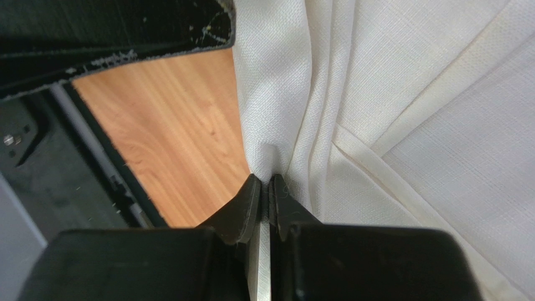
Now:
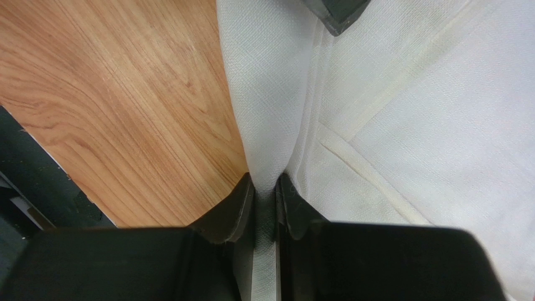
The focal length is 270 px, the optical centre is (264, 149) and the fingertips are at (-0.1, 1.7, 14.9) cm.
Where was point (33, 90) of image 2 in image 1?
[129, 138]
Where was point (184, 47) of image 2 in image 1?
[207, 104]
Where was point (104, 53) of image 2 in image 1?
[160, 112]
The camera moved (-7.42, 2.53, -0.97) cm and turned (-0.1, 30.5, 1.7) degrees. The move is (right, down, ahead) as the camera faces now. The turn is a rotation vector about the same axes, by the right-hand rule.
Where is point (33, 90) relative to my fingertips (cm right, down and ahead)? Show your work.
In image 1: (129, 138)
Lens distortion: small
Without the rotation = (129, 138) rotated by (0.1, -30.5, -1.7) degrees = (-153, 140)
Disparity in x = -153 - 33 = -186 px
Pixels from centre = -153 - 264 = -417 px
Depth = (focal length · move right - pixels from centre · move ahead) / disparity = (270 · (-7.42) - (-417) · (-0.97)) / (-186) = (-2003.4 - 404.49) / (-186) = -2407.89 / (-186) = 12.9 cm
Right of the camera ≈ -11.2 cm
Down from the camera ≈ -2.9 cm
Offset = (right, down, depth) - fingertips = (-11.2, -2.9, 12.9) - (-0.1, 1.7, 14.9) = (-11.1, -4.6, -2.0) cm
Between the fingers? no
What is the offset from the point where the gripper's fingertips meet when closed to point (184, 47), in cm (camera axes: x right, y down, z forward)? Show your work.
In image 1: (207, 104)
Lens distortion: small
Without the rotation = (207, 104) rotated by (0.1, -30.5, -1.7) degrees = (15, 94)
Disparity in x = 15 - 184 = -169 px
Pixels from centre = 15 - 264 = -249 px
Depth = (focal length · move right - pixels from centre · move ahead) / disparity = (270 · (-7.42) - (-249) · (-0.97)) / (-169) = (-2003.4 - 241.53) / (-169) = -2244.93 / (-169) = 13.3 cm
Right of the camera = (x - centre x) · depth / focal length = (184 - 264) · 13.3 / 270 = -3.9 cm
Down from the camera = (y - centre y) · depth / focal length = (47 - 149) · 13.3 / 270 = -5.0 cm
Offset = (right, down, depth) - fingertips = (-3.9, -5.0, 13.3) - (-0.1, 1.7, 14.9) = (-3.8, -6.7, -1.6) cm
Between the fingers? no
